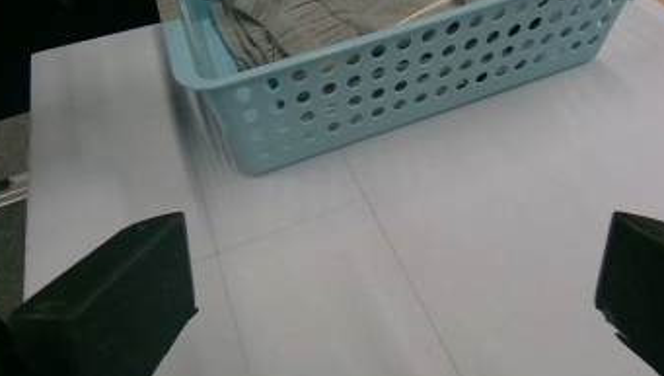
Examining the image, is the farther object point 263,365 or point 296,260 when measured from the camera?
point 296,260

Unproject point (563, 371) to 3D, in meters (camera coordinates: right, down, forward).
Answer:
(0.107, 0.084, 0.186)

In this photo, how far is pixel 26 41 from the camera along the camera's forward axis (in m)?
0.98

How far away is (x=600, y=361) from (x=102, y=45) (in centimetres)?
42.0

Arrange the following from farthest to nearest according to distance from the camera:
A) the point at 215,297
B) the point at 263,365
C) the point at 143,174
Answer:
the point at 143,174
the point at 215,297
the point at 263,365

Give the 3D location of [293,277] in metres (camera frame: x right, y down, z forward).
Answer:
(-0.021, 0.049, 0.228)

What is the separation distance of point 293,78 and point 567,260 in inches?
6.79

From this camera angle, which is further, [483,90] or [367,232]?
[483,90]

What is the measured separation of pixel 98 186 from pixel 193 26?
0.13 meters

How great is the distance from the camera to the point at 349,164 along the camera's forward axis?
10.63 inches

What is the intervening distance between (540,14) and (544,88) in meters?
0.06

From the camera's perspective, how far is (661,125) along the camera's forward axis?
26.5 centimetres

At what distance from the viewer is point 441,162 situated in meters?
0.26

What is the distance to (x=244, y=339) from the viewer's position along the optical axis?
21.1 cm

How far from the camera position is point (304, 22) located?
29.1cm

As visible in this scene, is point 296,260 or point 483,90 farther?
point 483,90

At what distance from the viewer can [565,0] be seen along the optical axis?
24.4cm

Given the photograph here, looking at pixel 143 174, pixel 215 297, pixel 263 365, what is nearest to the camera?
pixel 263 365

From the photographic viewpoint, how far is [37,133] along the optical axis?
1.033ft

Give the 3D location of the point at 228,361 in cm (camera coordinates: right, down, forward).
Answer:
(-5.0, 8.5, 20.6)

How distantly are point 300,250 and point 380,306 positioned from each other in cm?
5.5

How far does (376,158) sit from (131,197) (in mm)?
157

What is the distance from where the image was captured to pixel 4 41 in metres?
0.97
